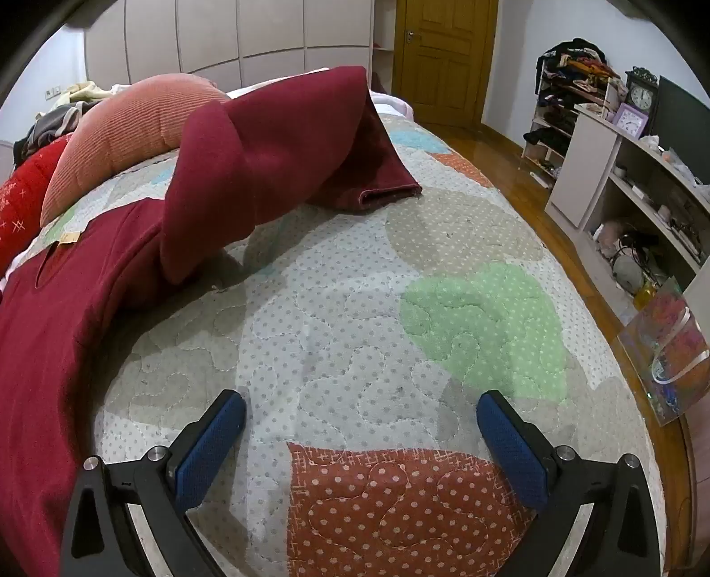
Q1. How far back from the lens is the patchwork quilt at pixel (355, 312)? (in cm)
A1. 12.9 cm.

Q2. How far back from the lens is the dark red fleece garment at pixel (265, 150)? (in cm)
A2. 11.4 cm.

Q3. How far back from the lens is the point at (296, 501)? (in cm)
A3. 7.3 cm.

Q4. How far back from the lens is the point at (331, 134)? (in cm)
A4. 13.4 cm.

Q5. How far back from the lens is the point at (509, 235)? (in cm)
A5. 18.1 cm.

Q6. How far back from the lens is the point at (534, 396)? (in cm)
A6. 9.9 cm.

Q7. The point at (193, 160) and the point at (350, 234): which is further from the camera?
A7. The point at (350, 234).

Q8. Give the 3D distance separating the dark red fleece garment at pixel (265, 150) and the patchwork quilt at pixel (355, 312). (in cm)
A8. 8.8 cm.

